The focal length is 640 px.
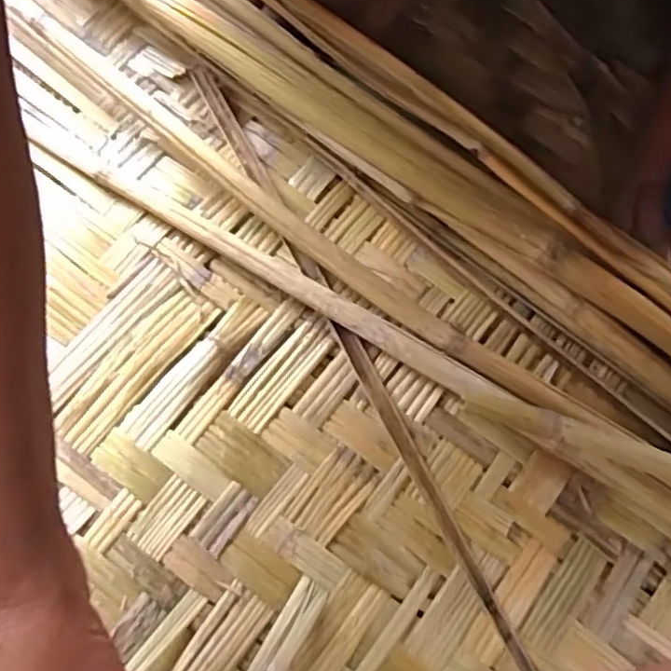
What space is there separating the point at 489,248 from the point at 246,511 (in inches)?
8.04

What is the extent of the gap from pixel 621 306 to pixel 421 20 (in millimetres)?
259

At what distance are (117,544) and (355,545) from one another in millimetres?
129

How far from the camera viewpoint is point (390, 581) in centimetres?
34.2

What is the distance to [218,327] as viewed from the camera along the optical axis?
0.38 m

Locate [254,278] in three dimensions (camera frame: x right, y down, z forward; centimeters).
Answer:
(-5.0, -3.5, 39.6)

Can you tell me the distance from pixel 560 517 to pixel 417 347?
0.12 meters

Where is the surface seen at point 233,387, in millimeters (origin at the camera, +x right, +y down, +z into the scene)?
(-59, 30, 370)

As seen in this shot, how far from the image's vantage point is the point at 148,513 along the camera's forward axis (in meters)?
0.35

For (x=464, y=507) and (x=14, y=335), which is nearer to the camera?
(x=14, y=335)

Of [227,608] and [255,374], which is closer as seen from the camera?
[227,608]

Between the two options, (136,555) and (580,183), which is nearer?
(136,555)

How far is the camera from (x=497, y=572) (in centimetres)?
34.5

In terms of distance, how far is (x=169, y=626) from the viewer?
0.33 meters

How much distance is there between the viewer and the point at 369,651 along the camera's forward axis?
0.33 metres

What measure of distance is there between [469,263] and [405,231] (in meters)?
0.04

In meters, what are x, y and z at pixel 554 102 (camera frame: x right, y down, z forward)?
(0.149, -0.159, 0.441)

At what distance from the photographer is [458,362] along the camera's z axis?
1.197 feet

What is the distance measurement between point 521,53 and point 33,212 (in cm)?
34.8

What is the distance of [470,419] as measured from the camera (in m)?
0.37

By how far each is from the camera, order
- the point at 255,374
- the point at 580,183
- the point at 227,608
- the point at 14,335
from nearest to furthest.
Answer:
1. the point at 14,335
2. the point at 227,608
3. the point at 255,374
4. the point at 580,183

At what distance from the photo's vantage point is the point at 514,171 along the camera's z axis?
382mm

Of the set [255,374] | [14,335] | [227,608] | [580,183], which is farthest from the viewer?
[580,183]
